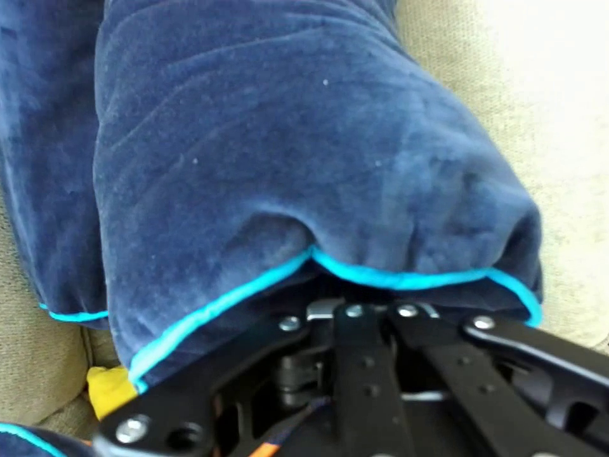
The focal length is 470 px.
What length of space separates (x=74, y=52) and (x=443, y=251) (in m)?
0.27

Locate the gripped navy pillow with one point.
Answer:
(257, 126)

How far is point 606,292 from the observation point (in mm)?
456

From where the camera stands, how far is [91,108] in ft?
0.99

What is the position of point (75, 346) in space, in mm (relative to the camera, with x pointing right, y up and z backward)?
(-226, -116, -443)

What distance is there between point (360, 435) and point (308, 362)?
0.153 ft

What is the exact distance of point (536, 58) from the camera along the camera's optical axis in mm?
388

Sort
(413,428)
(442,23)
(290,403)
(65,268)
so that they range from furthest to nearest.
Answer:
(442,23)
(65,268)
(290,403)
(413,428)

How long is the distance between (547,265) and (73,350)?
455 millimetres

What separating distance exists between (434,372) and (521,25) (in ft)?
1.21

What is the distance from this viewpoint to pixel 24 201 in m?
0.31

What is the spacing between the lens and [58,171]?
30.8cm

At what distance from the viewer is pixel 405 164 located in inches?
4.76

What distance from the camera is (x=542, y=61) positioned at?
1.276ft

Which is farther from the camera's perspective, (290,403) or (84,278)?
(84,278)

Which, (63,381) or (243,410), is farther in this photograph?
(63,381)

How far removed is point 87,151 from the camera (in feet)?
1.01

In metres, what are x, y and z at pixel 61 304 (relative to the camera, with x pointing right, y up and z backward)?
(-0.180, -0.057, -0.333)
